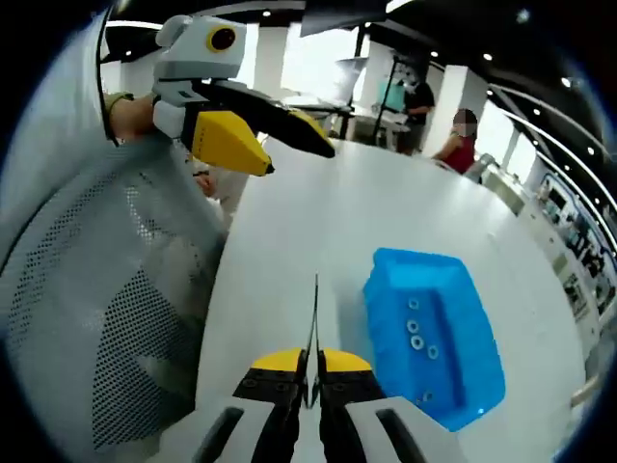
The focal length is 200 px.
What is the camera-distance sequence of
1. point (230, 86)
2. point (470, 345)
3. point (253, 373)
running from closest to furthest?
point (253, 373) → point (230, 86) → point (470, 345)

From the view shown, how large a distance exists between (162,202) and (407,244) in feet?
1.038

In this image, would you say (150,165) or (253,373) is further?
(150,165)

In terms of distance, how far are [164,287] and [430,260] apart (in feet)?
0.890

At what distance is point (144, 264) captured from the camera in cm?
14.1

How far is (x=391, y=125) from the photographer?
5.742ft

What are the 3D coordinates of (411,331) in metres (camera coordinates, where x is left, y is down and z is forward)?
(-0.101, 0.083, 0.176)

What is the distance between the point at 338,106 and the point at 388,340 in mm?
769

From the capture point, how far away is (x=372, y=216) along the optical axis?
0.309 metres

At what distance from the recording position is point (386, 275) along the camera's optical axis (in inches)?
6.27

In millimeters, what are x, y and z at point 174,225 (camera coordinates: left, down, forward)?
(143, -25, 179)

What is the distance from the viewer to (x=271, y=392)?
6.0 cm

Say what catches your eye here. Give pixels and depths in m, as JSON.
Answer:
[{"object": "container", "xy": [435, 333], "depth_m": 0.177}]

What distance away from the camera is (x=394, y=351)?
0.409ft

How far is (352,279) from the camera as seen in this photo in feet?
0.716

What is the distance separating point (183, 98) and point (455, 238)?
1.405ft

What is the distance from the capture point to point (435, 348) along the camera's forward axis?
0.164 metres

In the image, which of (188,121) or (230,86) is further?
(230,86)
